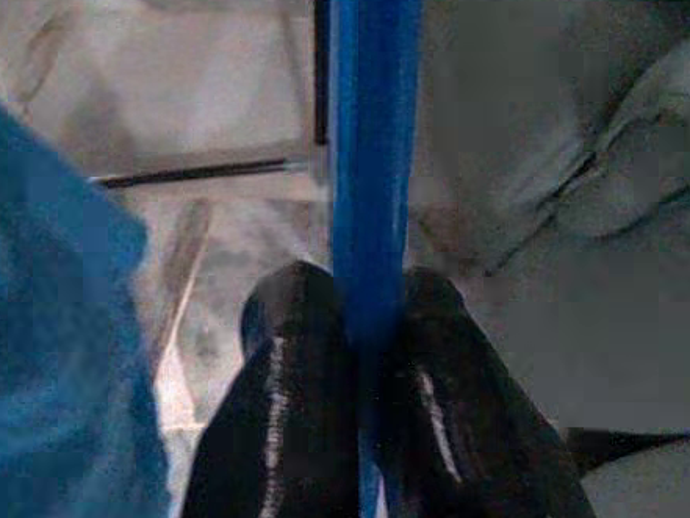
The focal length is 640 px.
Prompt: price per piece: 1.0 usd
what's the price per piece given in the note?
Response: 1.0 usd

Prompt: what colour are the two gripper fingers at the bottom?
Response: black

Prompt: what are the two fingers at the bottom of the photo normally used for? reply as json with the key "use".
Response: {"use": "gripping and holding objects"}

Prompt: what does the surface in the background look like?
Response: it's a pale, greyish surface with some darker lines and creases or markings on it.

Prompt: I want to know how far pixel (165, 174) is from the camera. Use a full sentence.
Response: The camera is separated from pixel (165, 174) by 84.6cm.

